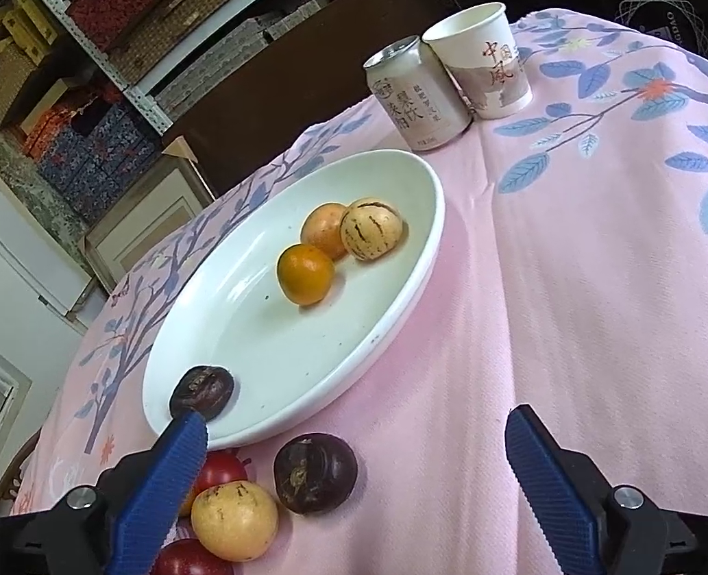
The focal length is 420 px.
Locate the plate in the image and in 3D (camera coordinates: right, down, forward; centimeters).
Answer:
[233, 337], at (-9.2, 3.8, 31.4)

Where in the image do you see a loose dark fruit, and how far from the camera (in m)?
(314, 473), 0.166 m

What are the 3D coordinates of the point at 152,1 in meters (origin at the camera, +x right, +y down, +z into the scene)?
(-0.531, -0.758, 0.830)

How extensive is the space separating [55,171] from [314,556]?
5.701 feet

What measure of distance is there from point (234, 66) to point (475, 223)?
1.104 metres

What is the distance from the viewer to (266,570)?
0.539 ft

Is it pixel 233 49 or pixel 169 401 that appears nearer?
pixel 169 401

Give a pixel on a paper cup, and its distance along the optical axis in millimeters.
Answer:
(482,58), 273 millimeters

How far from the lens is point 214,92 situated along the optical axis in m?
1.077

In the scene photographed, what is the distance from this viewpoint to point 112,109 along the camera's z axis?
1177 mm

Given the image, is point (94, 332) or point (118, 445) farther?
point (94, 332)

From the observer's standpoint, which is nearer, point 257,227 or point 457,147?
point 457,147

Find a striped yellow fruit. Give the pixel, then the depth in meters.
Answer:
(371, 229), 0.253 meters

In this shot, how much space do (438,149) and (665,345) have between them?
10.32 inches

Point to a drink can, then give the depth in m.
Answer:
[417, 94], 0.309 m

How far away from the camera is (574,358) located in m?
0.148

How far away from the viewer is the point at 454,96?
1.046 ft

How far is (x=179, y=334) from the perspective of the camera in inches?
13.27

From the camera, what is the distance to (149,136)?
124.4cm

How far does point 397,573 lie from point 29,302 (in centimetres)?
157.7

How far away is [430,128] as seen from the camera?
328mm

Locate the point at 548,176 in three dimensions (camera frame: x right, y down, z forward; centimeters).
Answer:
(11.5, -6.6, 22.5)
